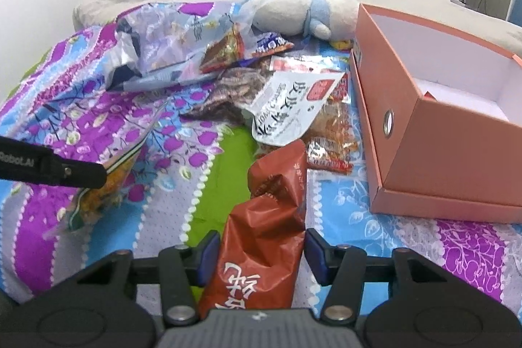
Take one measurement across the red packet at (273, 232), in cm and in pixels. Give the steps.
True span ~ 4.2 cm
Edges: (226, 223), (303, 238)
Span in the image = sqrt((303 - 226)**2 + (238 - 223)**2) = 78 px
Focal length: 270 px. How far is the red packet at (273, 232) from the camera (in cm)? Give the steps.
Distance from the camera = focal length * true span / span in the image = 270 * 4.2 / 78 = 14.5 cm
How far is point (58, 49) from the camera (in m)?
0.555
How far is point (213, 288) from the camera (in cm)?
12.0
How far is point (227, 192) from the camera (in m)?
0.244
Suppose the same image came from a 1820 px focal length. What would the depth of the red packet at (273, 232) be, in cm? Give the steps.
Distance from the camera = focal length * true span / span in the image = 1820 * 4.2 / 78 = 98.0 cm
